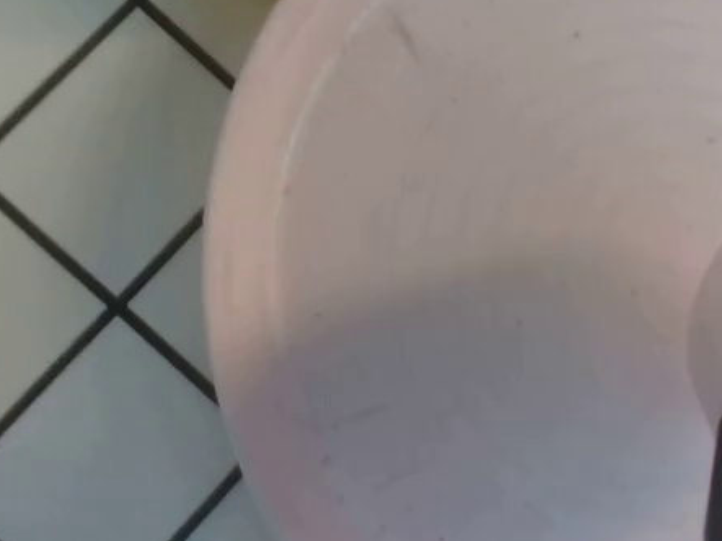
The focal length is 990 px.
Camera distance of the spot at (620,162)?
226 mm
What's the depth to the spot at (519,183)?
225 mm
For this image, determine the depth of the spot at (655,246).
226 mm
